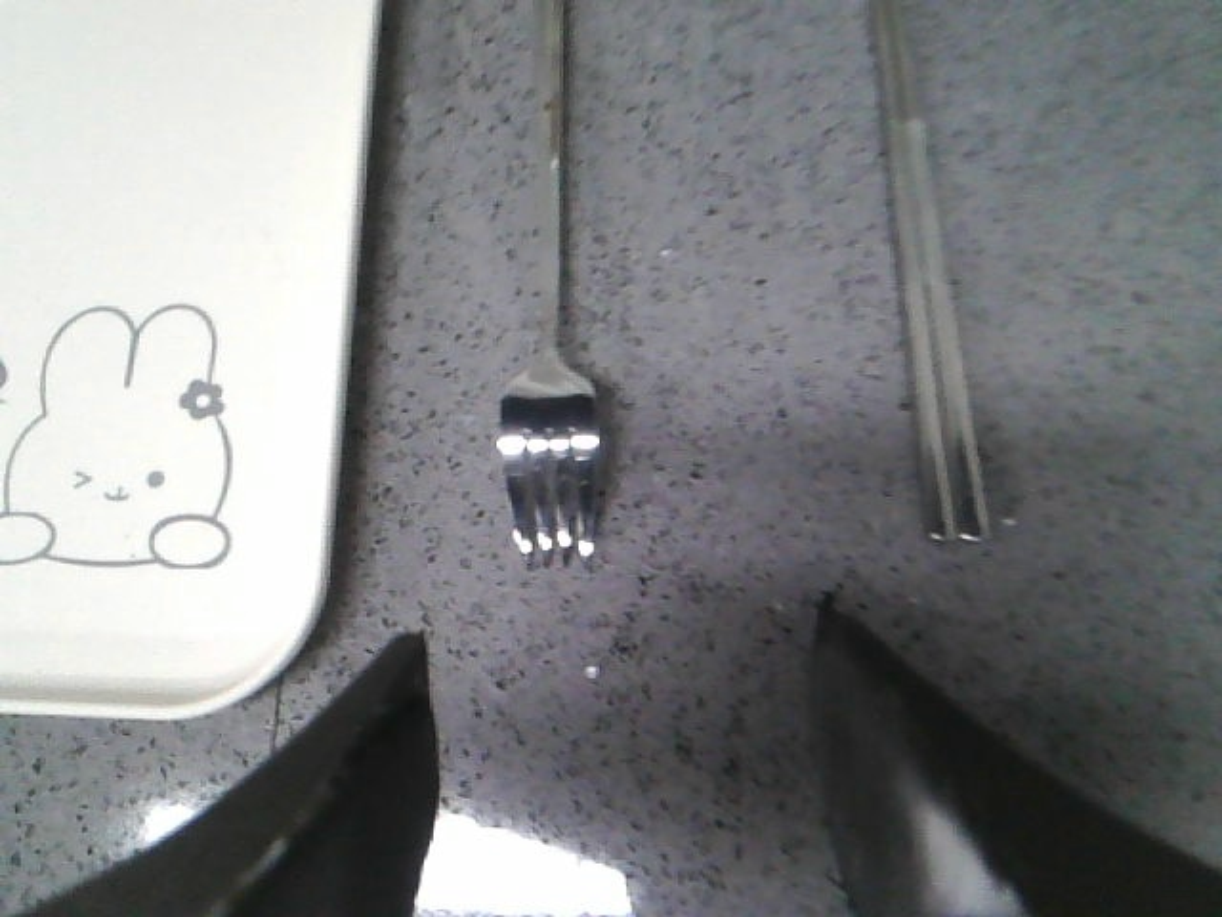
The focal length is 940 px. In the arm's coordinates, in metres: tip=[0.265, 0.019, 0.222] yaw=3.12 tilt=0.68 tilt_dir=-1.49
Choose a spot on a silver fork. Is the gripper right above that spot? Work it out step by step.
Silver fork: pixel (548, 440)
Going straight down, the gripper lands at: (668, 718)
Gap right in the picture ≈ -0.025 m
Gap up in the picture ≈ 0.064 m
Picture right, in the arm's axes = (cos(yaw), sin(yaw)) = (cos(3.12), sin(3.12)) = (-1.000, 0.022)
Picture up, in the arm's axes = (-sin(yaw), cos(yaw)) = (-0.022, -1.000)
Move = gap right * picture right + gap up * picture up = -0.025 * (-1.000, 0.022) + 0.064 * (-0.022, -1.000) = (0.024, -0.065) m
New position = tip + move = (0.265, 0.019) + (0.024, -0.065) = (0.289, -0.046) m
Length of the move = sqrt(0.024^2 + (-0.065)^2) = 0.069 m
Lined up (within 0.02 m)? 0.069 >= 0.02, so no
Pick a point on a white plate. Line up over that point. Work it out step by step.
White plate: pixel (184, 134)
Going straight down, the gripper lands at: (668, 718)
Gap right in the picture ≈ -0.133 m
Gap up in the picture ≈ 0.163 m
Picture right, in the arm's axes = (cos(yaw), sin(yaw)) = (cos(3.12), sin(3.12)) = (-1.000, 0.022)
Picture up, in the arm's axes = (-sin(yaw), cos(yaw)) = (-0.022, -1.000)
Move = gap right * picture right + gap up * picture up = -0.133 * (-1.000, 0.022) + 0.163 * (-0.022, -1.000) = (0.129, -0.166) m
New position = tip + move = (0.265, 0.019) + (0.129, -0.166) = (0.394, -0.147) m
Length of the move = sqrt(0.129^2 + (-0.166)^2) = 0.210 m
Lined up already (within 0.02 m)? 0.210 >= 0.02, so no
